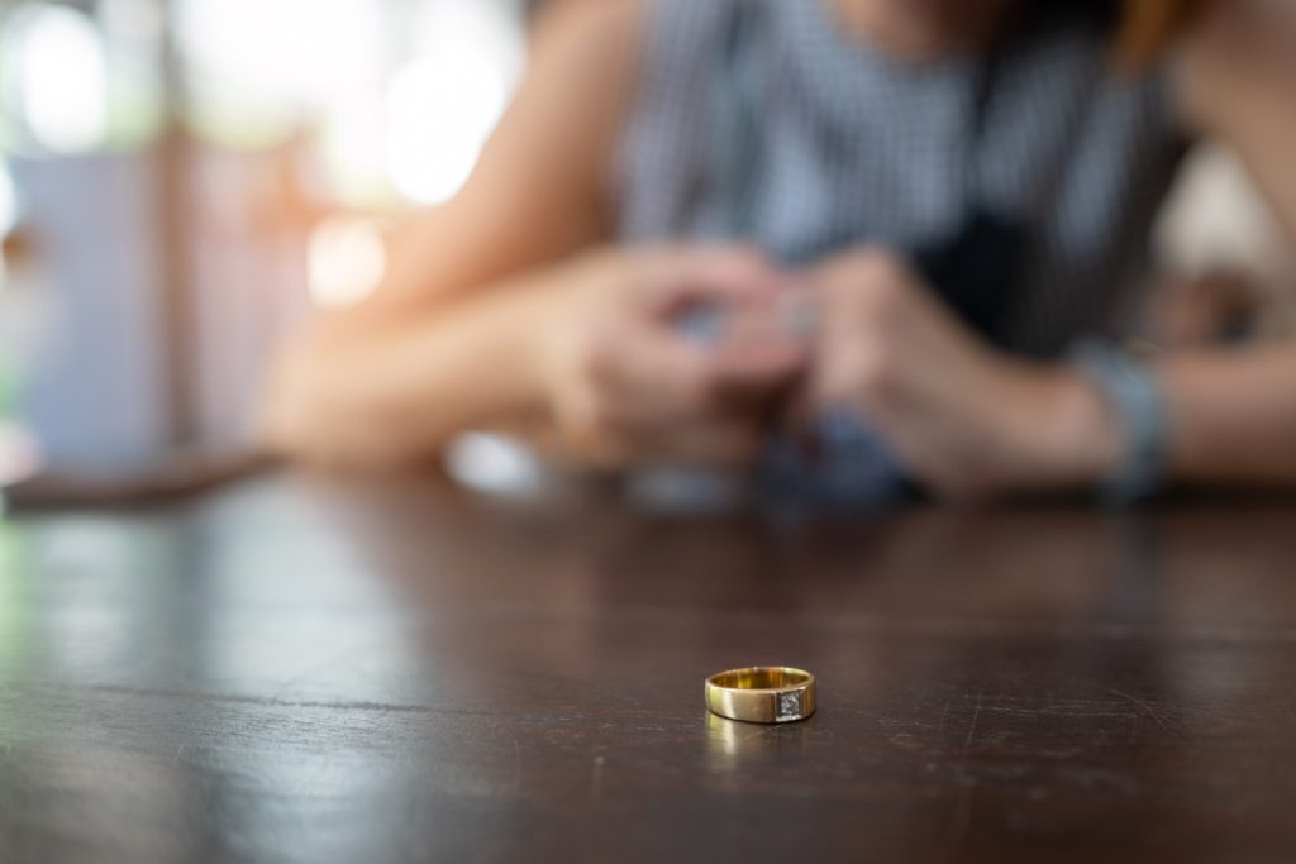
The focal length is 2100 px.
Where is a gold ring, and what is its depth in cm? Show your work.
Pixel: (762, 695)
Opposite edges: (706, 695), (814, 695)
Size in pixels = 814 − 706 = 108 px
Real size ≈ 2.3 cm
Depth = focal length × real size ÷ size in pixels = 2100 × 2.3 ÷ 108 = 44.7 cm
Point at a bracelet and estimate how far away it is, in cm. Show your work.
Pixel: (1132, 420)
Opposite edges: (1111, 344), (1147, 497)
Size in pixels = √((1147 − 1111)² + (497 − 344)²) = 157 px
Real size ≈ 5.7 cm
Depth = focal length × real size ÷ size in pixels = 2100 × 5.7 ÷ 157 = 76.2 cm
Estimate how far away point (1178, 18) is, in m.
0.815
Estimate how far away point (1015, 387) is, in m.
0.770
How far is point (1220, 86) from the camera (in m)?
0.826
